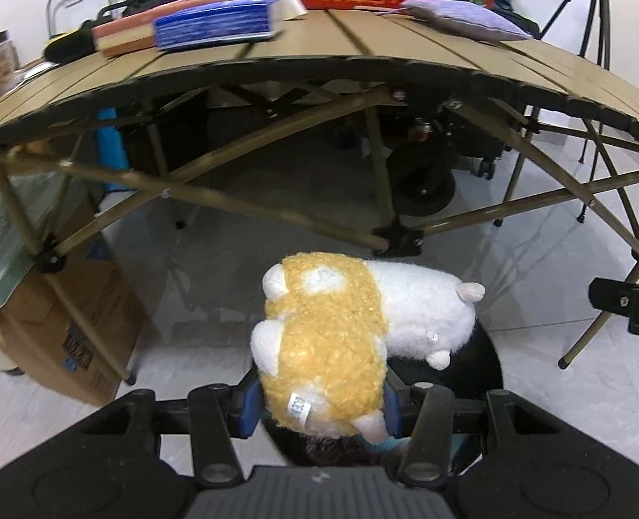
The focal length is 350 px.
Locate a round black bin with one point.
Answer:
(484, 365)

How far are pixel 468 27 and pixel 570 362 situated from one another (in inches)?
23.31

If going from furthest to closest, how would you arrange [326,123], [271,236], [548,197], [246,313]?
[326,123] > [271,236] > [246,313] > [548,197]

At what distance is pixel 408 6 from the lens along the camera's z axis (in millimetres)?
294

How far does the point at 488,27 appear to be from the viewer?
0.230m

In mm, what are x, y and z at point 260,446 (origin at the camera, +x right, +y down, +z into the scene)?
(-89, 276, 459)

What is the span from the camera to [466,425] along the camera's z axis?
8.4cm

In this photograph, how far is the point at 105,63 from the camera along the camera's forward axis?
0.195 meters

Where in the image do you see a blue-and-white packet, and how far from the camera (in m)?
[217, 21], 0.159 m

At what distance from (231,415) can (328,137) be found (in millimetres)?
1134

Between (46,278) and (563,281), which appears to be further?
(563,281)

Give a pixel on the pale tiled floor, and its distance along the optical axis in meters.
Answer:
(582, 416), 0.452 meters

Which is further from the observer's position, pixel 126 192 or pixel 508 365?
pixel 126 192

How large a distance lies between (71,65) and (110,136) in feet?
2.189

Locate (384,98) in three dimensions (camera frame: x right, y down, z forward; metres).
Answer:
(0.044, -0.112, 0.221)

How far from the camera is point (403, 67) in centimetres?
13.4

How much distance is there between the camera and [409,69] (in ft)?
0.440

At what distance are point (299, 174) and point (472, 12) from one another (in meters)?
0.754

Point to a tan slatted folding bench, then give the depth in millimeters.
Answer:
(371, 47), 154 millimeters

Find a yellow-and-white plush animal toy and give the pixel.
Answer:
[348,337]

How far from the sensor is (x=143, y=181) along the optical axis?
0.815ft

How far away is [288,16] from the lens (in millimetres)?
256
